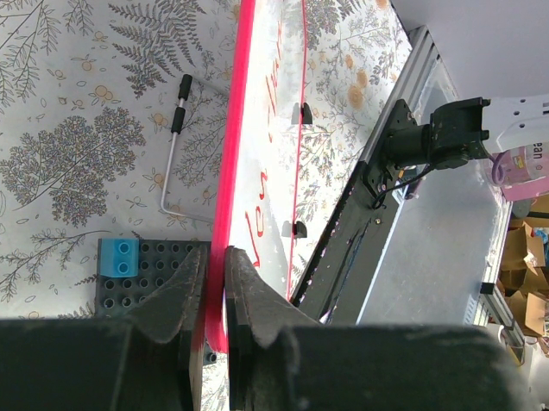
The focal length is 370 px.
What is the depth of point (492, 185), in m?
0.925
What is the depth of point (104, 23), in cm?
34.1
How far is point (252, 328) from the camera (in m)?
0.071
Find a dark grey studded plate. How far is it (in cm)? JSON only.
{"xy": [151, 271], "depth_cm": 34.5}
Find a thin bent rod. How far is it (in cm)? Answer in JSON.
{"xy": [179, 116], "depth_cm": 37.8}
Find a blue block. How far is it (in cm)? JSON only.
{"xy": [119, 257], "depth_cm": 31.0}
